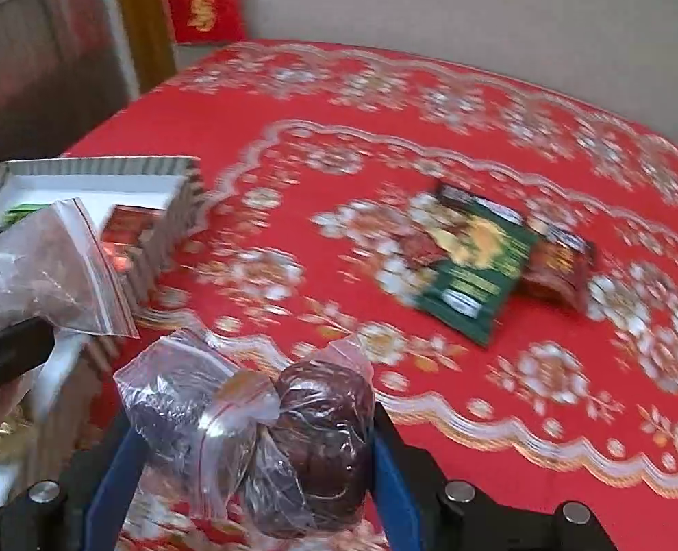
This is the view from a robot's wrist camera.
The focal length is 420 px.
**So how much further back is the tray at (x=92, y=168) than the red tablecloth at (x=565, y=452), then? No need to be exact.**
My estimate is 11 centimetres.

**So how much further back is point (x=505, y=130) than point (x=183, y=364), then? No need to be exact.**
My estimate is 33 centimetres.

**So how much further back is point (x=468, y=70) than point (x=570, y=443), then? No need to be exact.**
My estimate is 37 centimetres.

**So how much further back is point (x=110, y=269) than point (x=299, y=432), then? No need to be exact.**
My estimate is 5 centimetres.

**Please tell me the depth of point (x=266, y=93) as seen from the camera. No need to be exact.**
The camera is 47 centimetres from point (x=266, y=93).

**Please determine how far apart the tray at (x=92, y=168) and the red tablecloth at (x=565, y=452) are. No need to be exact.**
Best guess: 40 centimetres.

